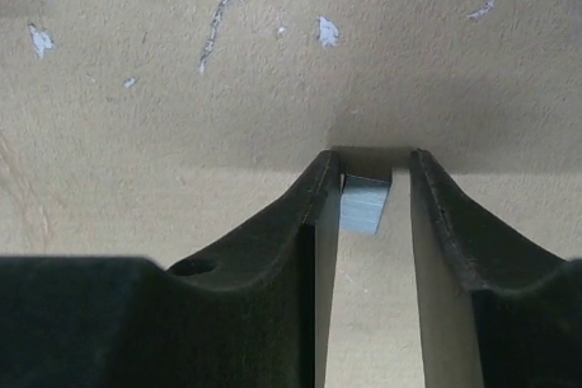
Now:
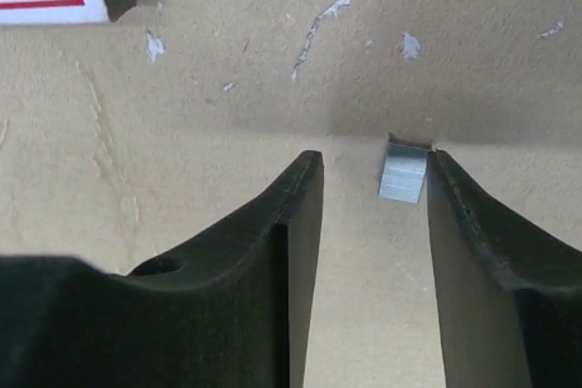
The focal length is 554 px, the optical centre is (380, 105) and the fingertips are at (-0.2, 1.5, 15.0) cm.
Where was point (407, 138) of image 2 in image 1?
[332, 133]
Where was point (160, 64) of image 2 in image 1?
[50, 60]
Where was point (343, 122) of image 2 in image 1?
[261, 118]
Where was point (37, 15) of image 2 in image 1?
out of view
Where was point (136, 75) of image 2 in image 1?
[24, 73]
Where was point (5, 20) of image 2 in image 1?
out of view
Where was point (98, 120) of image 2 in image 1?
out of view
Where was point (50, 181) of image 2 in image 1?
out of view
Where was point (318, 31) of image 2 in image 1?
[223, 18]
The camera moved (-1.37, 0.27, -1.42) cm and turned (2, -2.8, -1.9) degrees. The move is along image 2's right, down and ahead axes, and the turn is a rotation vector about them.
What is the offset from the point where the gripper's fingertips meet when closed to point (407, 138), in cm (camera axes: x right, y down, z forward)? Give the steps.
Same point in image 1: (332, 133)
Lens distortion: small
Corrected for the turn = (332, 133) rotated by (-2, 2.8, 1.9) degrees = (358, 151)
Disparity in x = 358 − 407 = -49 px
Pixels from centre = 358 − 380 = -22 px
Depth = (focal length × move right − pixels from centre × move ahead) ÷ disparity = (554 × (-1.37) − (-22) × (-1.42)) ÷ (-49) = (-758.98 − 31.24) ÷ (-49) = -790.22 ÷ (-49) = 16.1 cm
Right of the camera = (x − centre x) × depth ÷ focal length = (407 − 380) × 16.1 ÷ 554 = 0.8 cm
Down from the camera = (y − centre y) × depth ÷ focal length = (138 − 105) × 16.1 ÷ 554 = 1.0 cm
Offset = (right, down, depth) − fingertips = (0.8, 1.0, 16.1) − (-0.2, 1.5, 15.0) = (1.0, -0.5, 1.1) cm
Between the fingers? maybe
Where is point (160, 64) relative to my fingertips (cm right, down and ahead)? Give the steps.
Same point in image 1: (50, 60)
Lens distortion: small
Corrected for the turn = (50, 60) rotated by (-2, 2.8, 1.9) degrees = (88, 70)
Disparity in x = 88 − 160 = -72 px
Pixels from centre = 88 − 380 = -292 px
Depth = (focal length × move right − pixels from centre × move ahead) ÷ disparity = (554 × (-1.37) − (-292) × (-1.42)) ÷ (-72) = (-758.98 − 414.64) ÷ (-72) = -1173.62 ÷ (-72) = 16.3 cm
Right of the camera = (x − centre x) × depth ÷ focal length = (160 − 380) × 16.3 ÷ 554 = -6.5 cm
Down from the camera = (y − centre y) × depth ÷ focal length = (64 − 105) × 16.3 ÷ 554 = -1.2 cm
Offset = (right, down, depth) − fingertips = (-6.5, -1.2, 16.3) − (-0.2, 1.5, 15.0) = (-6.3, -2.7, 1.3) cm
Between the fingers? no
